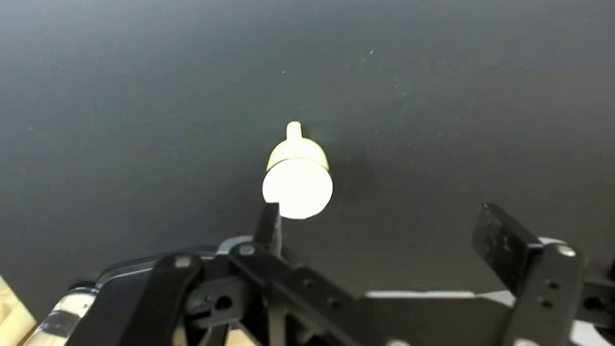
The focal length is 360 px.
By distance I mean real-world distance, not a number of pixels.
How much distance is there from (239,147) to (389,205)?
25.9 centimetres

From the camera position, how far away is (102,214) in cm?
58.7

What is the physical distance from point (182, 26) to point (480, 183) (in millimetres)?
498

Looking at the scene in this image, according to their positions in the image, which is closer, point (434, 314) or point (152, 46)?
point (434, 314)

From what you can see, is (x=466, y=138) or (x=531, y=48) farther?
(x=466, y=138)

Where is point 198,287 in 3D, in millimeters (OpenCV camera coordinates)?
(-31, 32, 103)

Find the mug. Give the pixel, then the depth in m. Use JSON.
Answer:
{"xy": [298, 180], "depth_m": 0.461}

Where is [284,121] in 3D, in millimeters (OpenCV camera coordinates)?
(-33, -75, 525)

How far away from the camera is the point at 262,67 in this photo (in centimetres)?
48.8

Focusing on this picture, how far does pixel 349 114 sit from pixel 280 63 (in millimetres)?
120

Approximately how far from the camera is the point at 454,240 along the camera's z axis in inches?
24.99

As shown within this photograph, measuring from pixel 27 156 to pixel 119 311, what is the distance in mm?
266

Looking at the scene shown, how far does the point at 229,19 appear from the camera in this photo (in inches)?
18.11

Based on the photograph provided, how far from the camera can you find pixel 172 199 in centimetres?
57.9

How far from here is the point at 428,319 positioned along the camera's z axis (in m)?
0.09

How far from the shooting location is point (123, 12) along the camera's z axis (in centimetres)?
45.2

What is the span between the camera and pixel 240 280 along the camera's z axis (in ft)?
0.36

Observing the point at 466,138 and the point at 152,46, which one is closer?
the point at 152,46
